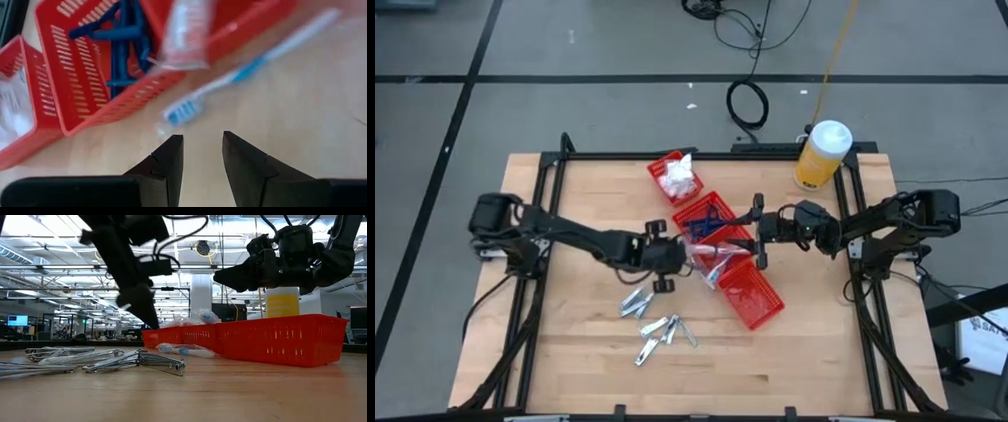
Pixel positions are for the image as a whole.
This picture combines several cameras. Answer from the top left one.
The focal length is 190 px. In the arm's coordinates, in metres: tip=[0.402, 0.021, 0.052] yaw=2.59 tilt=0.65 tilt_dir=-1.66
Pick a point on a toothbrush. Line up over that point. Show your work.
Toothbrush: at (240, 74)
Going straight down, the gripper lands at: (218, 140)
Error right in the image ≈ 0.023 m
Error up in the image ≈ 0.056 m
Image right, in the arm's axes = (cos(yaw), sin(yaw)) = (cos(2.59), sin(2.59)) = (-0.852, 0.524)
Image up, in the arm's axes = (-sin(yaw), cos(yaw)) = (-0.524, -0.852)
Move = error right × image right + error up × image up = 0.023 × (-0.852, 0.524) + 0.056 × (-0.524, -0.852) = (-0.049, -0.036) m
New position = tip + move = (0.402, 0.021) + (-0.049, -0.036) = (0.353, -0.015) m
Distance to move = √((-0.049)² + (-0.036)²) = 0.061 m
Lined up already (within 0.02 m)? 0.061 ≥ 0.02, so no
